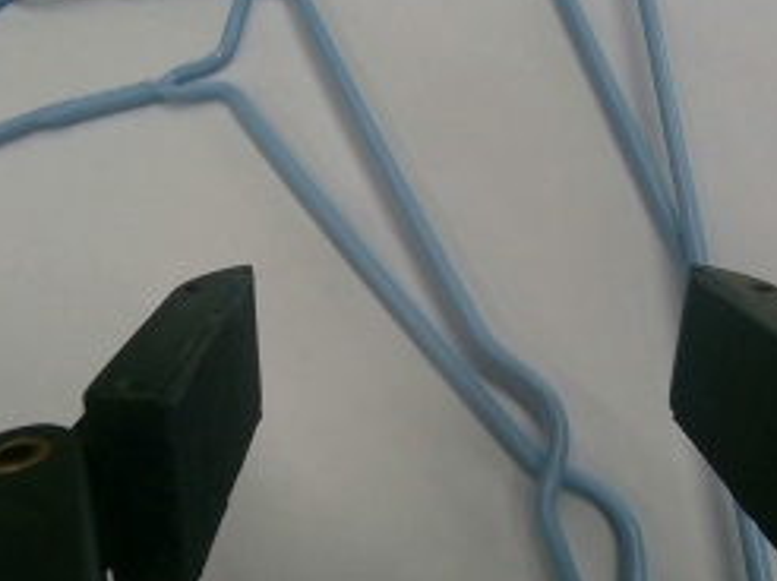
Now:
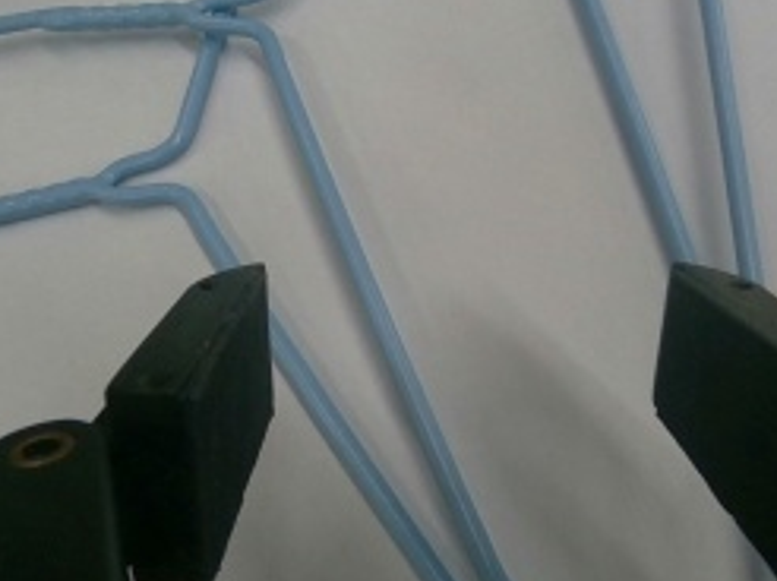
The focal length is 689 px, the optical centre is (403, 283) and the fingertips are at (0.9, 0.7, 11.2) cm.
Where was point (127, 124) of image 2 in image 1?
[182, 43]
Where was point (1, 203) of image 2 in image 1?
[83, 102]
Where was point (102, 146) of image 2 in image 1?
[162, 59]
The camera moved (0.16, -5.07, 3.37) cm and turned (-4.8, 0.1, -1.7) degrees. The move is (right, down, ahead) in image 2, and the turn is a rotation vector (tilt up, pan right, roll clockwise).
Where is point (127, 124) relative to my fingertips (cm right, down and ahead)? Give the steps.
In image 1: (182, 43)
Lens distortion: small
Corrected for the turn = (182, 43) rotated by (4.8, -0.1, 1.7) degrees = (181, -31)
Disparity in y = -31 - 124 = -155 px
Pixels from centre = -31 - 283 = -314 px
Depth = (focal length * move down - pixels from centre * move ahead) / disparity = (689 * (-5.07) - (-314) * 3.37) / (-155) = (-3493.23 - (-1058.18)) / (-155) = -2435.05 / (-155) = 15.7 cm
Right of the camera = (x - centre x) * depth / focal length = (127 - 403) * 15.7 / 689 = -6.3 cm
Down from the camera = (y - centre y) * depth / focal length = (124 - 283) * 15.7 / 689 = -3.6 cm
Offset = (right, down, depth) - fingertips = (-6.3, -3.6, 15.7) - (0.9, 0.7, 11.2) = (-7.2, -4.3, 4.5) cm
Would closing now pinch that exact spot? no
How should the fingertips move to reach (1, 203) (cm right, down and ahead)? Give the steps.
In image 1: (83, 102)
Lens distortion: small
Corrected for the turn = (83, 102) rotated by (4.8, -0.1, 1.7) degrees = (79, 29)
Disparity in y = 29 - 203 = -174 px
Pixels from centre = 29 - 283 = -254 px
Depth = (focal length * move down - pixels from centre * move ahead) / disparity = (689 * (-5.07) - (-254) * 3.37) / (-174) = (-3493.23 - (-855.98)) / (-174) = -2637.25 / (-174) = 15.2 cm
Right of the camera = (x - centre x) * depth / focal length = (1 - 403) * 15.2 / 689 = -8.9 cm
Down from the camera = (y - centre y) * depth / focal length = (203 - 283) * 15.2 / 689 = -1.8 cm
Offset = (right, down, depth) - fingertips = (-8.9, -1.8, 15.2) - (0.9, 0.7, 11.2) = (-9.8, -2.5, 4.0) cm
Would closing now pinch that exact spot? no
